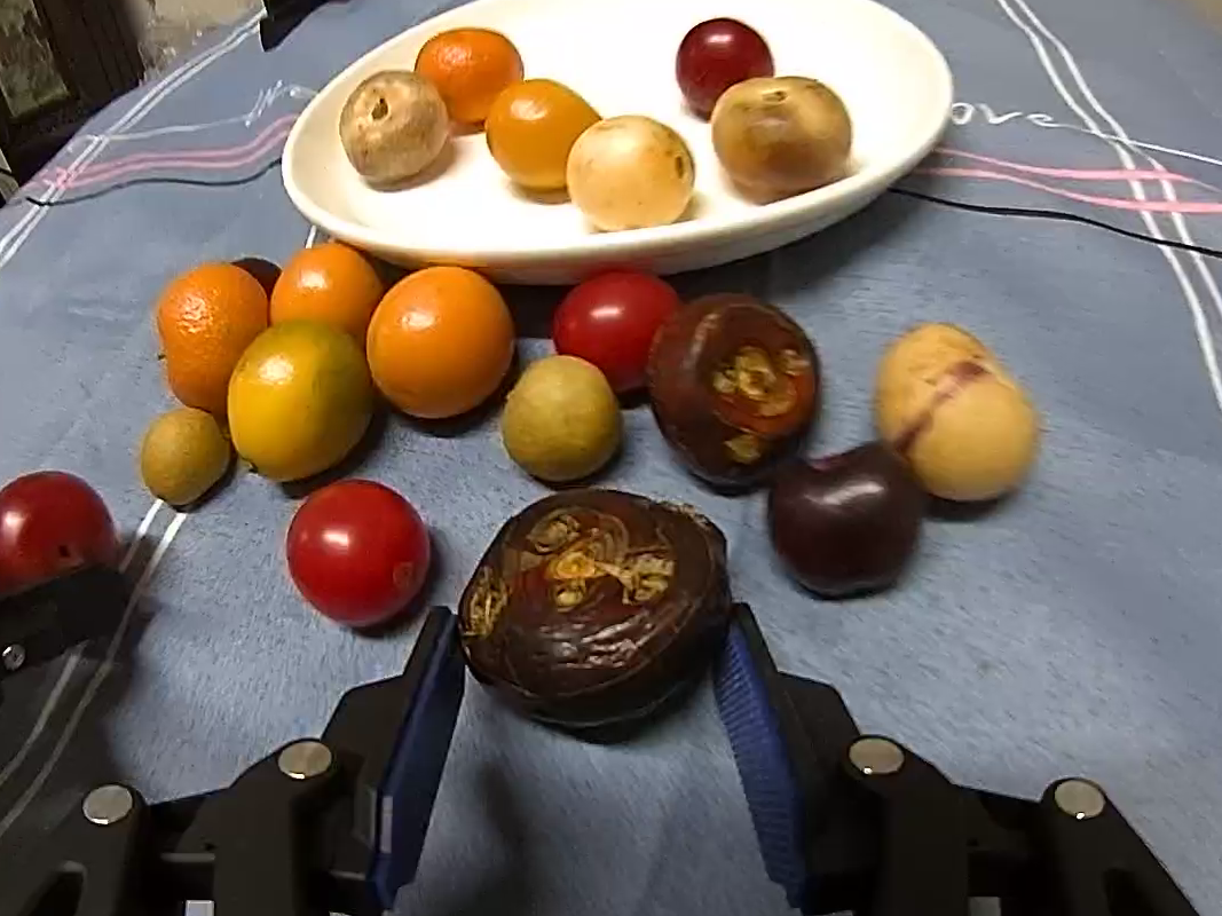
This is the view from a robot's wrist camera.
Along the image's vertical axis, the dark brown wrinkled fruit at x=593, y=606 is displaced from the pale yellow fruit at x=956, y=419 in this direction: down.
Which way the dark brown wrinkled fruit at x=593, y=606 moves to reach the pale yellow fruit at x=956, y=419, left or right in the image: right.
